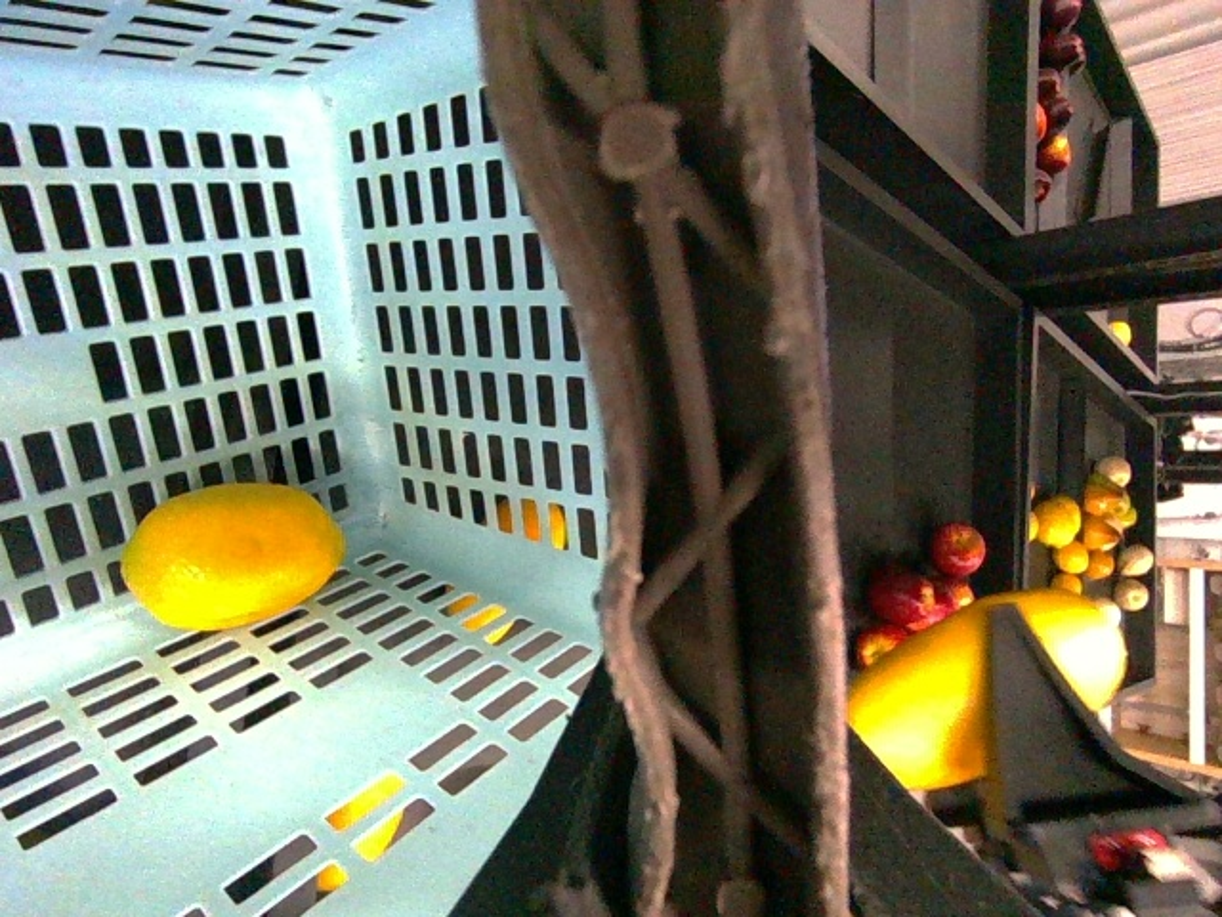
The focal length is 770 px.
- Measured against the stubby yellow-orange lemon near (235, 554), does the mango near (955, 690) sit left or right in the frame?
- Right
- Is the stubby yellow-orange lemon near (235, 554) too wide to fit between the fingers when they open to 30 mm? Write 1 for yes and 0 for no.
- 1
